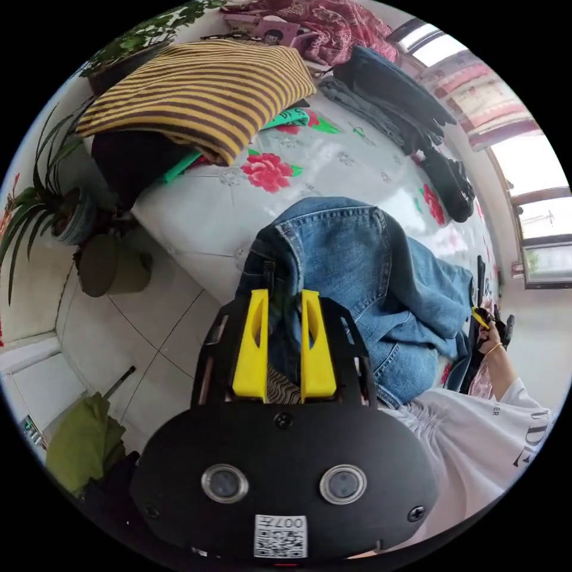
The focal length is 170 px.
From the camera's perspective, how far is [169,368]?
36.90 inches

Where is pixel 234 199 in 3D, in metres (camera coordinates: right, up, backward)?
(-0.078, 0.134, -0.218)

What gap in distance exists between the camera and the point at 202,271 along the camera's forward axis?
0.222 metres

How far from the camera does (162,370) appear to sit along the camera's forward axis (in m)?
0.916

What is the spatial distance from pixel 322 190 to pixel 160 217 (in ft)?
0.896

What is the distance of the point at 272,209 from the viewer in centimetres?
23.7

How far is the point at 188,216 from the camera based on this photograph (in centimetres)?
20.2

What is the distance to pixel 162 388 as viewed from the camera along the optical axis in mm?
901

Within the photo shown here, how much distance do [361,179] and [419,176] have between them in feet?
1.194

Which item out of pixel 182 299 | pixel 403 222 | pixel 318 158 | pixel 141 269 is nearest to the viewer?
pixel 318 158

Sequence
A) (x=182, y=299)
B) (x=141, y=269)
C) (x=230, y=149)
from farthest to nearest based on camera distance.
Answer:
(x=182, y=299)
(x=141, y=269)
(x=230, y=149)

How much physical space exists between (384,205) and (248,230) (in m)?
0.312

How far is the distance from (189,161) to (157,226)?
0.357 ft

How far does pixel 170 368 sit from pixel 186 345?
0.747 ft

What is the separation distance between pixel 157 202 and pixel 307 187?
0.817 ft

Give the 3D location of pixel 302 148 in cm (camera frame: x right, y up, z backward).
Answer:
(3.1, 28.1, -26.1)

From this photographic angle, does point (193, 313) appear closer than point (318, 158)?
No

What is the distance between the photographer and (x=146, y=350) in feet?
2.897

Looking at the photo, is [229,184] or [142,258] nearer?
[229,184]

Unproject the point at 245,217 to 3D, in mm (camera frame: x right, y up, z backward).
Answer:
(-60, 105, -223)

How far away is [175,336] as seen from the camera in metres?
0.970

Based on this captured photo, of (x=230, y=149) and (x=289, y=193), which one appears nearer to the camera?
(x=230, y=149)

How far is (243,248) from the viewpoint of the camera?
0.221m
